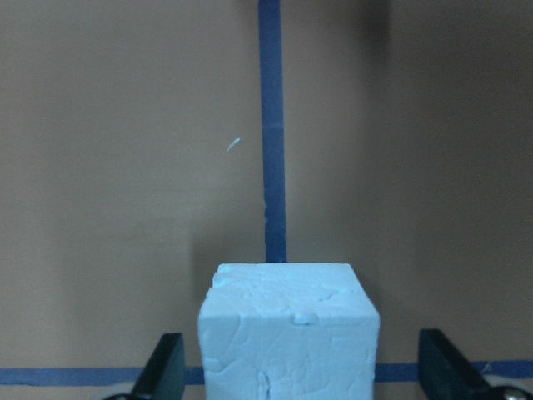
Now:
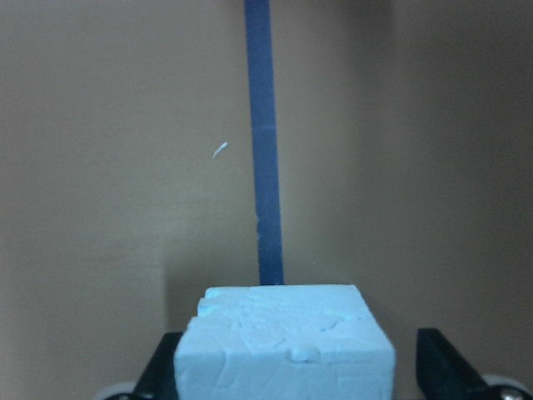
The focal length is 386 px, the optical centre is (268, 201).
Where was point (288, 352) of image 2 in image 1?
[292, 316]
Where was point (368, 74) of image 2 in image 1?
[366, 80]
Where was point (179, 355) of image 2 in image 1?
[201, 317]
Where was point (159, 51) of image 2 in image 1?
[181, 54]
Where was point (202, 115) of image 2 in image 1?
[219, 113]
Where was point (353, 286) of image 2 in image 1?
[347, 264]
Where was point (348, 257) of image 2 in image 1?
[343, 241]
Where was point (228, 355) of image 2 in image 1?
[242, 318]
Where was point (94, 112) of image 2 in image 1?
[122, 107]
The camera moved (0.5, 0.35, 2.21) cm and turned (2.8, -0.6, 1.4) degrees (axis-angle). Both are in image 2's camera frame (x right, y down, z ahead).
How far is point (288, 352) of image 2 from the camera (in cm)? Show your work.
Match in image 1: (292, 316)
Lens distortion: small
Corrected for the turn = (292, 316) rotated by (-2.8, 0.6, -1.4) degrees = (300, 336)
Disparity in y = 336 - 352 = -16 px
Pixels from centre = 336 - 201 = 135 px
Depth = (focal length × move down - pixels from centre × move ahead) / disparity = (386 × 0.35 - 135 × 2.21) / (-16) = (135.1 - 298.35) / (-16) = -163.25 / (-16) = 10.2 cm
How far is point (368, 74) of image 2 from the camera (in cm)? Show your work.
Match in image 1: (366, 80)
Lens distortion: small
Corrected for the turn = (366, 80) rotated by (-2.8, 0.6, -1.4) degrees = (366, 98)
Disparity in y = 98 - 74 = 24 px
Pixels from centre = 98 - 201 = -103 px
Depth = (focal length × move down - pixels from centre × move ahead) / disparity = (386 × 0.35 - (-103) × 2.21) / 24 = (135.1 - (-227.63)) / 24 = 362.73 / 24 = 15.1 cm
